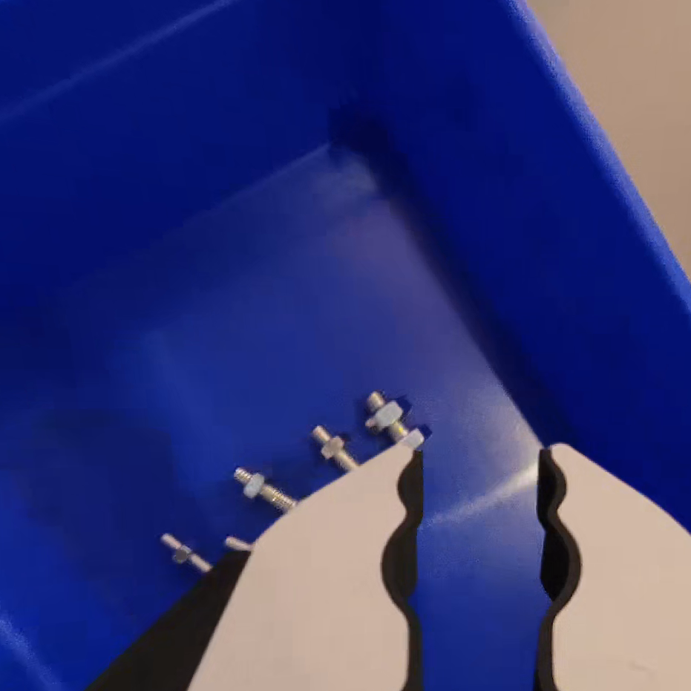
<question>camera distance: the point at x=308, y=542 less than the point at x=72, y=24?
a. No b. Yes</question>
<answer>b</answer>
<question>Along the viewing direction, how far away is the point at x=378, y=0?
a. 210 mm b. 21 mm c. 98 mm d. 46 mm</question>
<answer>a</answer>
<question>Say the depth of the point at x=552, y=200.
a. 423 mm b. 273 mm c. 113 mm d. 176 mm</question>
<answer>d</answer>
